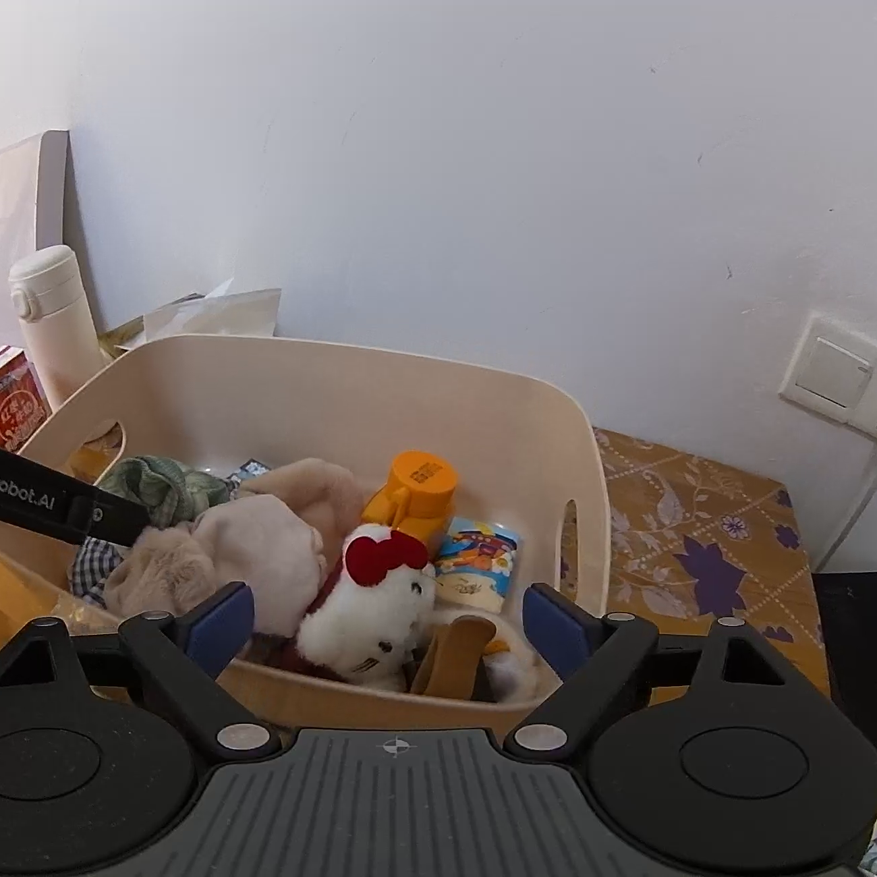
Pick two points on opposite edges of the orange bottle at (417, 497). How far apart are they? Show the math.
True size: about 4.0 cm
Edges: (387, 482), (452, 515)
Size in the image = sqrt((452 - 387)^2 + (515 - 482)^2) = 73 px
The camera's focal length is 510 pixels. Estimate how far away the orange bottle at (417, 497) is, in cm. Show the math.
Distance from the camera = focal length * true size / size in the image = 510 * 4.0 / 73 = 27.9 cm
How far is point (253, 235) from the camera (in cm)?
44.0
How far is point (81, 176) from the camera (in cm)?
44.2
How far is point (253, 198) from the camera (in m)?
0.414
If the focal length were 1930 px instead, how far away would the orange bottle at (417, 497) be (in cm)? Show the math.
Distance from the camera = focal length * true size / size in the image = 1930 * 4.0 / 73 = 105.8 cm
